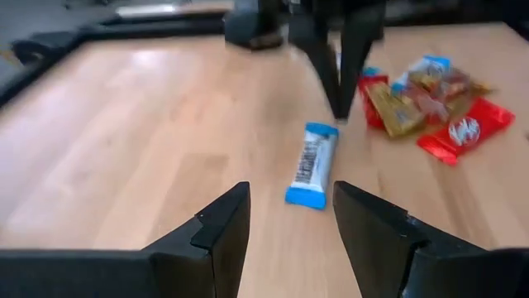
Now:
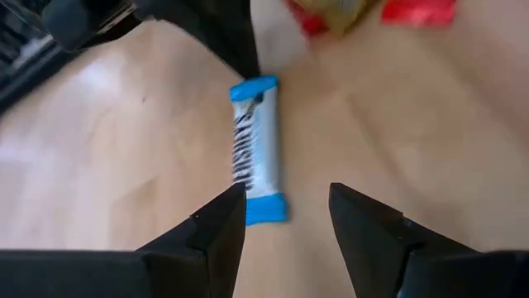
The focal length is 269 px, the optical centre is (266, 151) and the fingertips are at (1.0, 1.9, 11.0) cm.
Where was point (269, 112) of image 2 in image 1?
[329, 151]
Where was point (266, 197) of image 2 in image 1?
[316, 192]
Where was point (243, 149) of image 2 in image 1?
[308, 159]
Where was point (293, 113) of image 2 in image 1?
[341, 164]
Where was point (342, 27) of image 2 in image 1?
[393, 133]
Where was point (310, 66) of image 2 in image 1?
[363, 143]
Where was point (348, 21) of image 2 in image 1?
[398, 131]
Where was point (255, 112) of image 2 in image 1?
[322, 143]
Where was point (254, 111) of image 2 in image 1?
[321, 142]
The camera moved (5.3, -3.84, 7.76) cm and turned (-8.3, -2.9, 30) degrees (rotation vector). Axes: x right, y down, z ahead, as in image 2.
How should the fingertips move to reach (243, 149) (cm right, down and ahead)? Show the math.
In image 1: (308, 159)
Lens distortion: small
Without the rotation = (308, 159) rotated by (8.3, 2.9, -30) degrees = (310, 95)
Parallax in x = 310 − 243 = 67 px
Pixels from centre = 310 − 266 = 44 px
Depth = (focal length × move right − pixels from centre × move ahead) ÷ parallax = (269 × 5.3 − 44 × 7.76) ÷ 67 = (1425.7 − 341.44) ÷ 67 = 1084.26 ÷ 67 = 16.2 cm
Right of the camera = (x − centre x) × depth ÷ focal length = (243 − 266) × 16.2 ÷ 269 = -1.4 cm
Down from the camera = (y − centre y) × depth ÷ focal length = (149 − 151) × 16.2 ÷ 269 = -0.1 cm
From the fingertips = (right, down, depth) − fingertips = (-1.4, -0.1, 16.2) − (1.0, 1.9, 11.0) = (-2.4, -2.0, 5.2) cm
Between the fingers? no
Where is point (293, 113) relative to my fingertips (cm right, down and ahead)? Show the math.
In image 1: (341, 164)
Lens distortion: small
Without the rotation = (341, 164) rotated by (8.3, 2.9, -30) degrees = (343, 83)
Parallax in x = 343 − 293 = 50 px
Pixels from centre = 343 − 266 = 77 px
Depth = (focal length × move right − pixels from centre × move ahead) ÷ parallax = (269 × 5.3 − 77 × 7.76) ÷ 50 = (1425.7 − 597.52) ÷ 50 = 828.18 ÷ 50 = 16.6 cm
Right of the camera = (x − centre x) × depth ÷ focal length = (293 − 266) × 16.6 ÷ 269 = 1.7 cm
Down from the camera = (y − centre y) × depth ÷ focal length = (113 − 151) × 16.6 ÷ 269 = -2.3 cm
From the fingertips = (right, down, depth) − fingertips = (1.7, -2.3, 16.6) − (1.0, 1.9, 11.0) = (0.7, -4.2, 5.6) cm
Between the fingers? no
